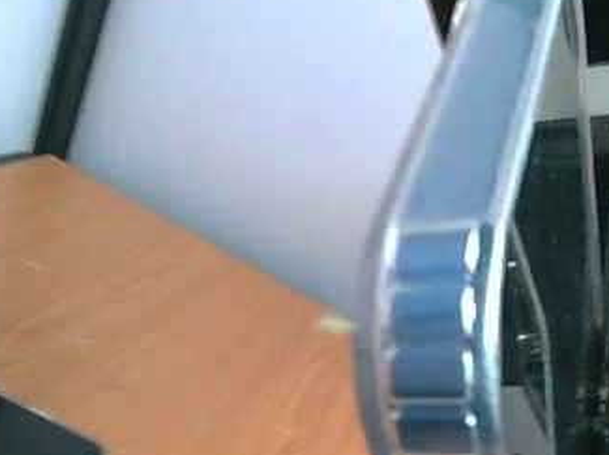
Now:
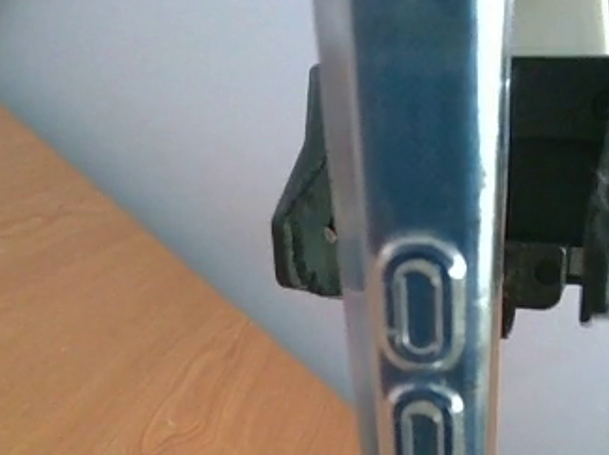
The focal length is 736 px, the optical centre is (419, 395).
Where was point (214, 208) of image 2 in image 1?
[304, 230]
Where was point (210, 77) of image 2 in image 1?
[274, 111]
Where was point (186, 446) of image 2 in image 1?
[304, 450]
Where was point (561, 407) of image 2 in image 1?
out of view
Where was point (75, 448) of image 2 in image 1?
out of view
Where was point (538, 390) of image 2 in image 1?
out of view
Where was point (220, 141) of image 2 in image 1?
[295, 167]
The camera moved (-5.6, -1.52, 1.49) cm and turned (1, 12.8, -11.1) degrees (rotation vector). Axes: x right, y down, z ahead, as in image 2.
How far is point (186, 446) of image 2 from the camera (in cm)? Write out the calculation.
In image 1: (304, 450)
Lens distortion: small
With the camera's turn undone = (304, 450) rotated by (-1, -12.8, 11.1) degrees = (117, 426)
Parallax in x = 117 - 186 = -69 px
Pixels from centre = 117 - 419 = -302 px
Depth = (focal length * move right - pixels from centre * move ahead) / parallax = (736 * (-5.6) - (-302) * 1.49) / (-69) = (-4121.6 - (-449.98)) / (-69) = -3671.62 / (-69) = 53.2 cm
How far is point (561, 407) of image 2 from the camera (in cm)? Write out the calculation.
In image 1: out of view, so can't triangulate
Depth by eye ≈ 84.5 cm
